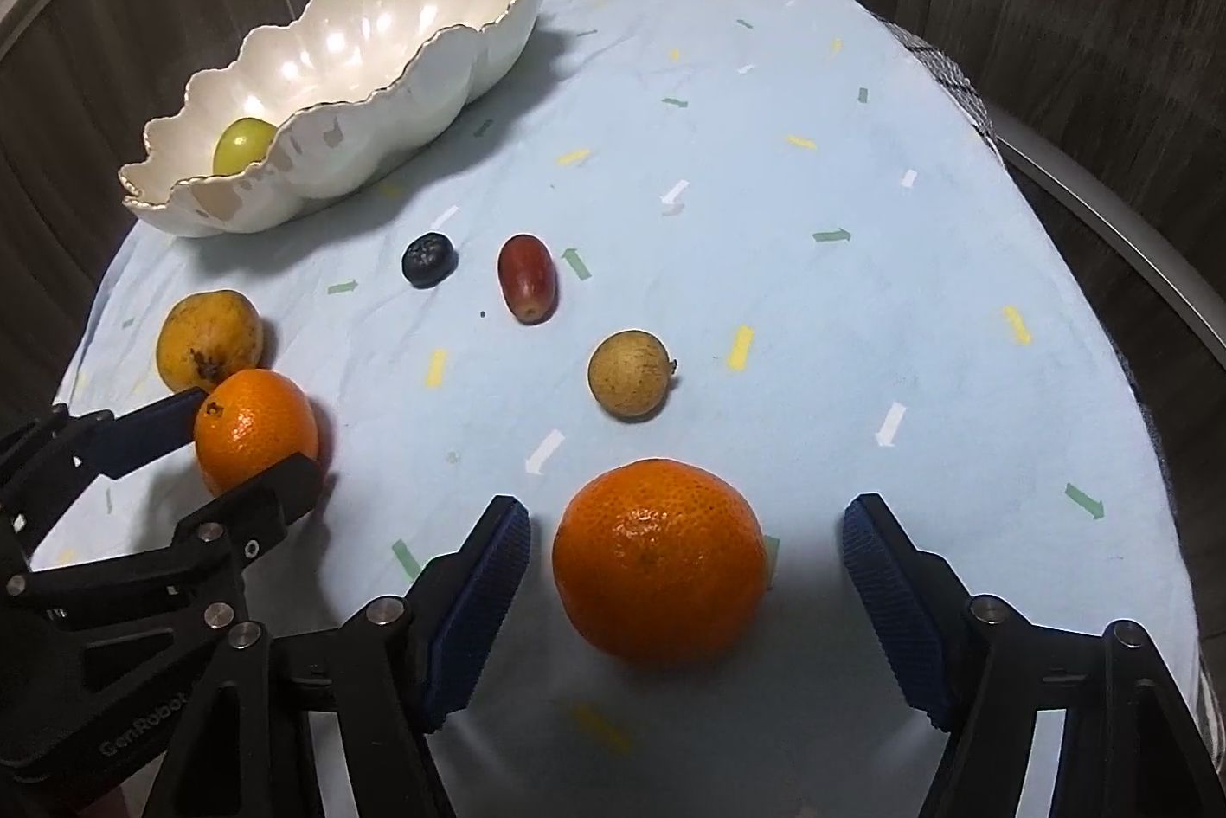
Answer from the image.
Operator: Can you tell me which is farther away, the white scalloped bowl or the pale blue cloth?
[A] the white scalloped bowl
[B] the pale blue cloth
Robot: A
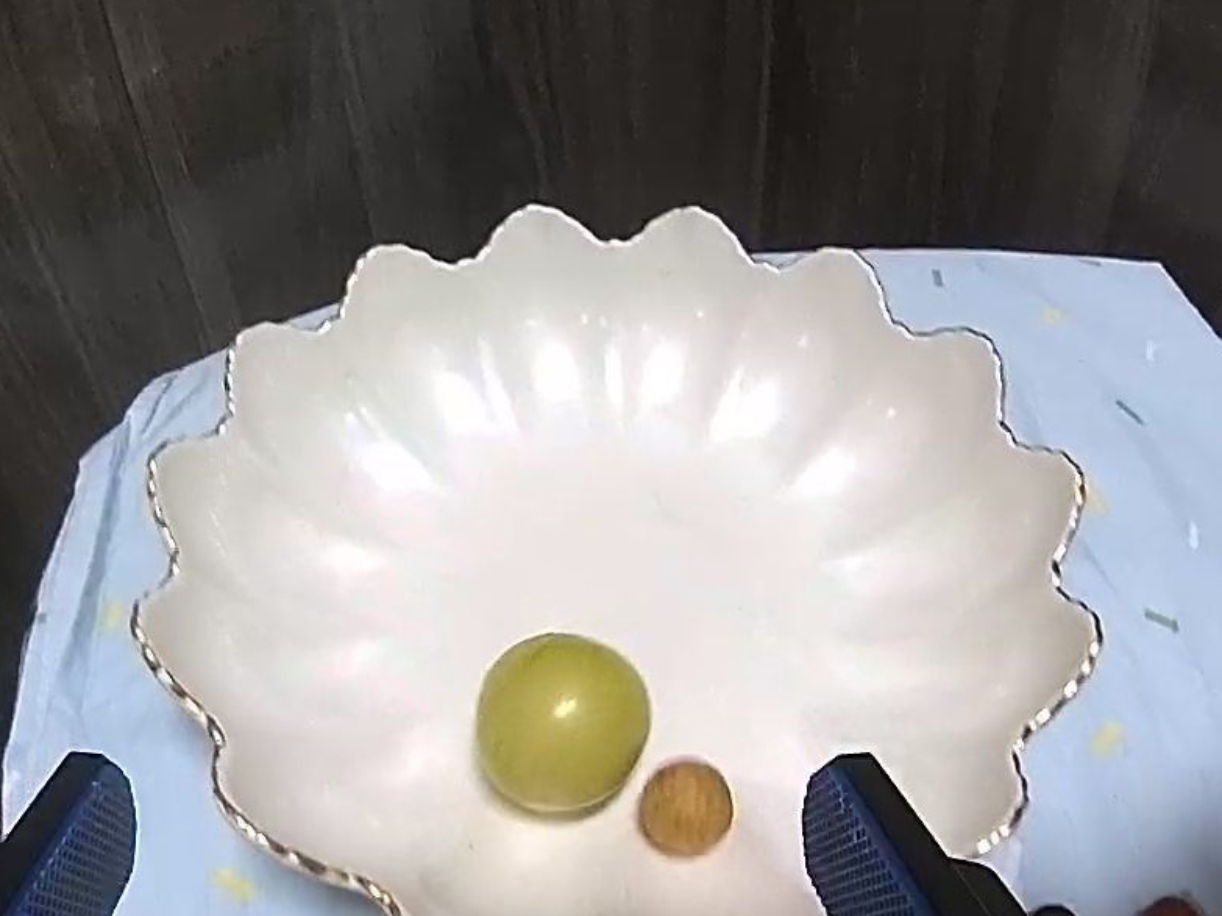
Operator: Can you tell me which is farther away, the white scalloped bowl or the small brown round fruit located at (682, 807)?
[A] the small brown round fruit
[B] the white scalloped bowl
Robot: B
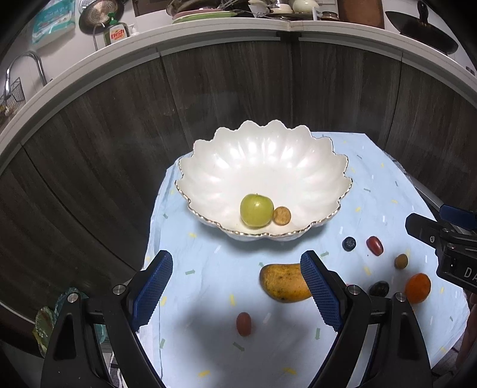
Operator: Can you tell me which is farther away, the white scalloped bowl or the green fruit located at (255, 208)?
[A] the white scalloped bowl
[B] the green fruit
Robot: A
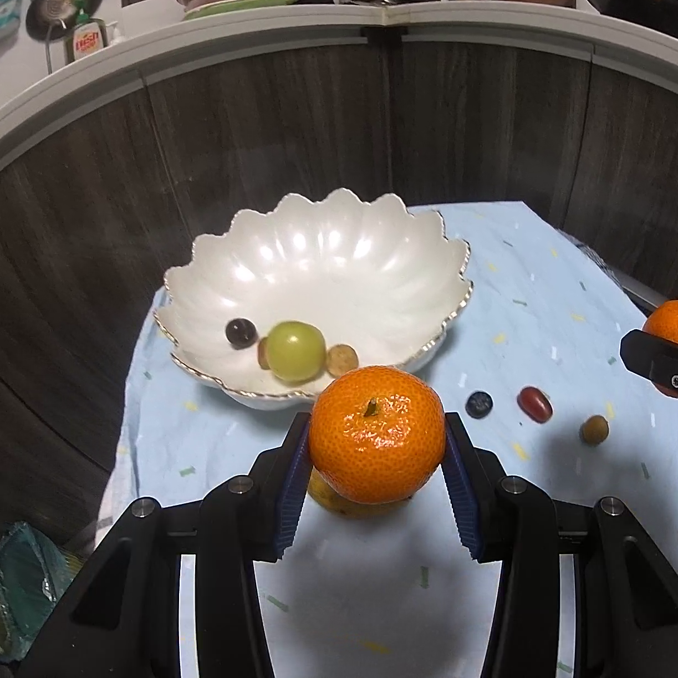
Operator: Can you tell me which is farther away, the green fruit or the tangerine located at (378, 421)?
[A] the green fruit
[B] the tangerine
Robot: A
